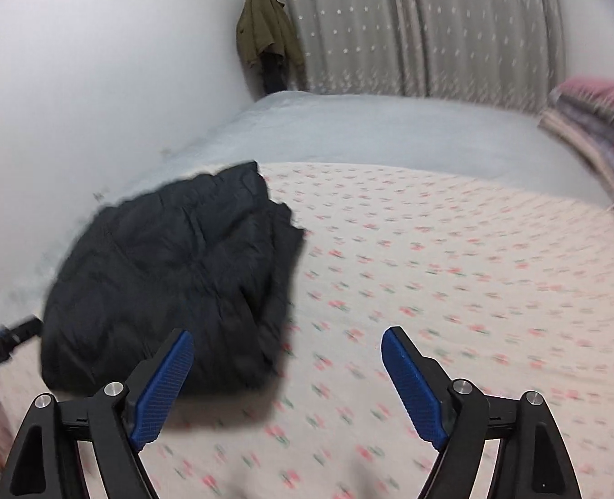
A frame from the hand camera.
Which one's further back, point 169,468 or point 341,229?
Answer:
Point 341,229.
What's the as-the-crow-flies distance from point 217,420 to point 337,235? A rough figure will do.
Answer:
27 cm.
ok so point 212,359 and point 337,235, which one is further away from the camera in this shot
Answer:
Point 337,235.
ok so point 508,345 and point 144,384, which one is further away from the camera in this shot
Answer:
Point 508,345.
